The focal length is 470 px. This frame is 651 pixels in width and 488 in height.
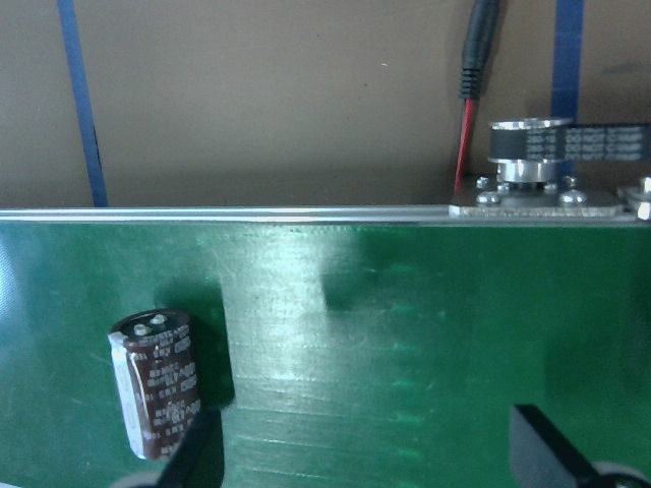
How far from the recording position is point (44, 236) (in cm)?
19.9

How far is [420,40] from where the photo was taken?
20.0 centimetres

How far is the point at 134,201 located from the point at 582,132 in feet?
0.736

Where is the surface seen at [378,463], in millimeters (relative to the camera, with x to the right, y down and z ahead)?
(18, 85, 179)

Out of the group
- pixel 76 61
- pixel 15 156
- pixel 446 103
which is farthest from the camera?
pixel 15 156

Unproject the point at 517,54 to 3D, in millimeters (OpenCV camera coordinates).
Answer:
(75, -76, 190)

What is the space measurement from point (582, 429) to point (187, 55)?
0.758ft

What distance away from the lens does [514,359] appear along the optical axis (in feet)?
0.500

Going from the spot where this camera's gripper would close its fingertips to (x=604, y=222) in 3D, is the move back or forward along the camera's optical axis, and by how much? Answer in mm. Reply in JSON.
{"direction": "back", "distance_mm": 27}

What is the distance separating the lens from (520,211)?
142 mm

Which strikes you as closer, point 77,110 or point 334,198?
point 334,198

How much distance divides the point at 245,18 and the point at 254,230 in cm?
11.3

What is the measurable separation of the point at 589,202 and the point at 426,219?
1.88 inches

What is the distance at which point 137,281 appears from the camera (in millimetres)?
191

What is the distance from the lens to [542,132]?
6.00 inches

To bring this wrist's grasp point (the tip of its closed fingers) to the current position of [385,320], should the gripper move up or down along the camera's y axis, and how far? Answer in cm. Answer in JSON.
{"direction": "up", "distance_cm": 3.2}

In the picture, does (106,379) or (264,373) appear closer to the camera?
(264,373)

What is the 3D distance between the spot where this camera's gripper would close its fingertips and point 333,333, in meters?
0.030

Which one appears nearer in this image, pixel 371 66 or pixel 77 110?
pixel 371 66

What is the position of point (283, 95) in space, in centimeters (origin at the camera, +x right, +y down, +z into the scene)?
(-2.3, -6.9, 22.4)

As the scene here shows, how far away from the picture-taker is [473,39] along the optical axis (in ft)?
0.611

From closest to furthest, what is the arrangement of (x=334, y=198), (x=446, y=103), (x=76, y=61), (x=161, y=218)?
(x=161, y=218), (x=446, y=103), (x=334, y=198), (x=76, y=61)

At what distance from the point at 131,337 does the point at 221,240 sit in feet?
0.163

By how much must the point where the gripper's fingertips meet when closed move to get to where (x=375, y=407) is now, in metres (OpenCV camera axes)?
(0.005, 0.001, 0.013)

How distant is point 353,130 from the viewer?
218mm

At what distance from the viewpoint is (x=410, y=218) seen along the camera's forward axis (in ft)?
0.499

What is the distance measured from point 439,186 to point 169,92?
145mm
